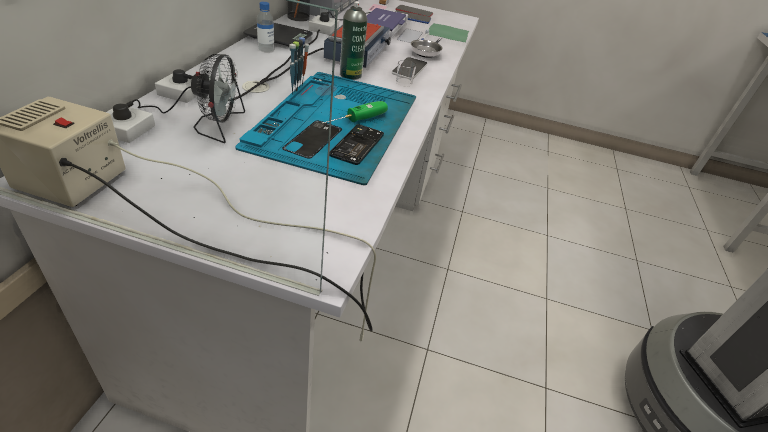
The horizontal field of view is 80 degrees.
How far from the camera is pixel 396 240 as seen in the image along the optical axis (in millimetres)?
1934

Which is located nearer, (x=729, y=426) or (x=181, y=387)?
(x=181, y=387)

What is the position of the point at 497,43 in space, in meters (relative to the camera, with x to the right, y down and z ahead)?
(0.660, -1.003, 2.646)

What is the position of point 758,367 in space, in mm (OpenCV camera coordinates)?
(933, 377, 1133)

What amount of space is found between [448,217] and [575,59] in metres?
1.285

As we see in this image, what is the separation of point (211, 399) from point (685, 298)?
6.070 feet

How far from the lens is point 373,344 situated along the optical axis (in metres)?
1.527

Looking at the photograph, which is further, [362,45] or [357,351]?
[357,351]

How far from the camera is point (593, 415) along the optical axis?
1.431 metres

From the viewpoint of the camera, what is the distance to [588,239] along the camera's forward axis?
210.7 centimetres

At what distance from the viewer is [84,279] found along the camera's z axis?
0.905 m

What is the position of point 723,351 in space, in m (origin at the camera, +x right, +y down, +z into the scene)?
(0.910, 0.363, 1.220)

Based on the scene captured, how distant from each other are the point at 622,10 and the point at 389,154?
6.697 feet

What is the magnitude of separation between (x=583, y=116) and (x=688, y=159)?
670 mm

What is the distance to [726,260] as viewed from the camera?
6.949 feet

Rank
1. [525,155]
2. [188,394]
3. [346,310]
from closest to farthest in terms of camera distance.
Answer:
[188,394], [346,310], [525,155]

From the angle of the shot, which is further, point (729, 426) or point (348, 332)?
point (348, 332)

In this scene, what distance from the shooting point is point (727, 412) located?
47.51 inches

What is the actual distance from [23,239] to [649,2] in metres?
2.758

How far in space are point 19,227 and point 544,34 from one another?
2.540 m

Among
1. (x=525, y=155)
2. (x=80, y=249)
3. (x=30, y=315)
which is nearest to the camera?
(x=80, y=249)

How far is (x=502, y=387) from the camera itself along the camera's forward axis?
1466 millimetres

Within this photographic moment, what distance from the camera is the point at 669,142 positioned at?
106.52 inches
